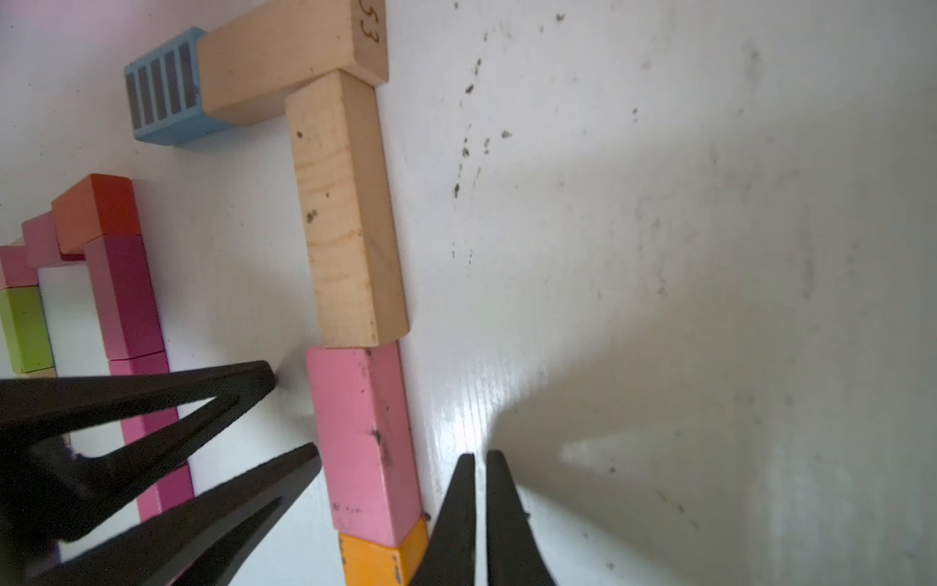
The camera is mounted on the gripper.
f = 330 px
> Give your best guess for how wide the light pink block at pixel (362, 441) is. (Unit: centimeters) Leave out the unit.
3.3
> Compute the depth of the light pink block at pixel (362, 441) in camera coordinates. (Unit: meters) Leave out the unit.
0.106
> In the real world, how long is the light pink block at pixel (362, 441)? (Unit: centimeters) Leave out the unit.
6.1
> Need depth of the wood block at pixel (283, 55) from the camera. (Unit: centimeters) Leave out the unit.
10.2
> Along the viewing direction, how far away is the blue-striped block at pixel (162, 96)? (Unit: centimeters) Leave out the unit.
13.2
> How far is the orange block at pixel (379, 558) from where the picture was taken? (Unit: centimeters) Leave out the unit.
10.9
